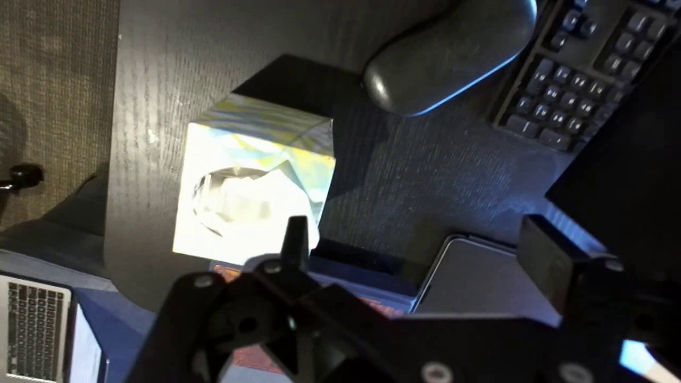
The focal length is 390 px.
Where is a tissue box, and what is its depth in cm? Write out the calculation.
Pixel: (258, 165)
Edge pixels: (183, 168), (325, 197)
Apparent span = sqrt((325 - 183)**2 + (197 - 168)**2) = 145 px
True span ~ 11.1 cm
Distance = focal length * true span / apparent span = 390 * 11.1 / 145 = 29.9 cm
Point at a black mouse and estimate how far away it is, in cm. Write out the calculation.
Pixel: (429, 65)
Edge pixels: (437, 22), (473, 84)
Apparent span = sqrt((473 - 437)**2 + (84 - 22)**2) = 72 px
True span ~ 6.5 cm
Distance = focal length * true span / apparent span = 390 * 6.5 / 72 = 35.2 cm
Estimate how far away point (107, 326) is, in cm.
84.6
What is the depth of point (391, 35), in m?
0.387
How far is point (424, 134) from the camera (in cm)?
42.8
